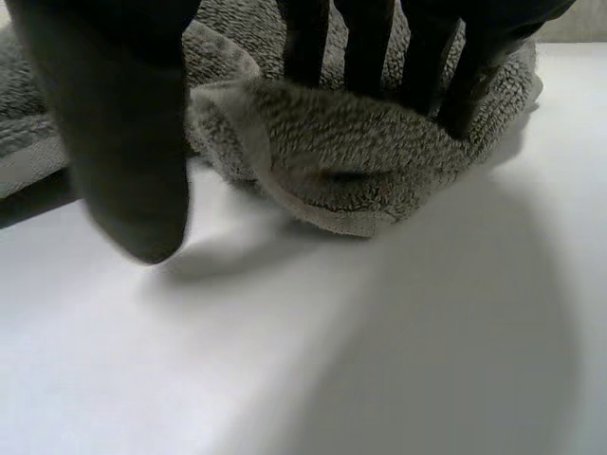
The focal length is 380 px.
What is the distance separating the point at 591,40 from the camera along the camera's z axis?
0.487 m

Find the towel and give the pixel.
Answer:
(351,162)

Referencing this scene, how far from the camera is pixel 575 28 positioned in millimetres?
492

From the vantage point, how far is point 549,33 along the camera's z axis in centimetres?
51.0
